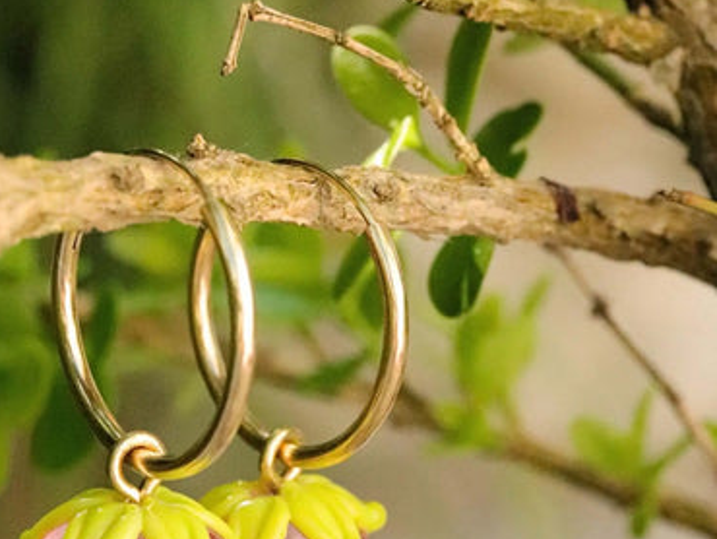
Input: distance the surface at x=136, y=462 and the gold metal hoop at x=225, y=377
Output: 0.8 cm
Input: distance the thin twig at x=378, y=61 and the gold hoop earring at x=142, y=526
a) 3.5 cm b) 8.3 cm c) 5.4 cm
Output: a
Input: distance the green leaf cap at x=121, y=534 and the surface at x=192, y=198
a) 3.9 cm b) 2.1 cm
Output: b
Input: distance the surface at x=508, y=220 and the surface at x=506, y=351
a) 6.4 cm b) 2.7 cm c) 4.2 cm d) 1.8 cm
Output: c
Input: What's the depth to the thin twig at x=378, y=61?
a) 6.7 cm b) 3.1 cm c) 14.6 cm d) 31.5 cm
Output: c
